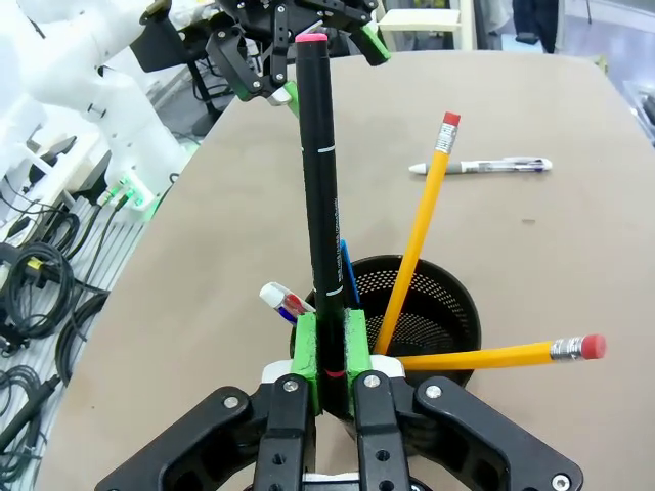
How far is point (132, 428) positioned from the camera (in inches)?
9.79

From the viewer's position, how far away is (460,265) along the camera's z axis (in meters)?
0.274

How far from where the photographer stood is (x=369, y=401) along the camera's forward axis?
0.090 m

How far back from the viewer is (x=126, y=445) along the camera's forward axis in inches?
9.42

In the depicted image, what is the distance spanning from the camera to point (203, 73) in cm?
249.7

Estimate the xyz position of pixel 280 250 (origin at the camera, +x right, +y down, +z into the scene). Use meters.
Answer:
(-0.042, -0.003, 0.328)

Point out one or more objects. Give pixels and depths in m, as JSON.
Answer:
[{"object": "black marker", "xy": [318, 174], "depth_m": 0.103}]

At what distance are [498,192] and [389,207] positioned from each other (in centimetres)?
10.2

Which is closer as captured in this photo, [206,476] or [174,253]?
[206,476]

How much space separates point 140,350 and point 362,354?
261 mm

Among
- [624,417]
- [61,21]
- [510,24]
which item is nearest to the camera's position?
[624,417]

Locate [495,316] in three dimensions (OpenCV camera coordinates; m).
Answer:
(0.118, 0.044, 0.241)

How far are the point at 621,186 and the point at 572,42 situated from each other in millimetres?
2708

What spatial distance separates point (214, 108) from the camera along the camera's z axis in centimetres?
223.2

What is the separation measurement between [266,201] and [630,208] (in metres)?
0.361

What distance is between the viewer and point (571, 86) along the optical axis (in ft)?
1.274

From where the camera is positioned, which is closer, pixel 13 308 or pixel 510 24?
pixel 13 308

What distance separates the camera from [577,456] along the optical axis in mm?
166
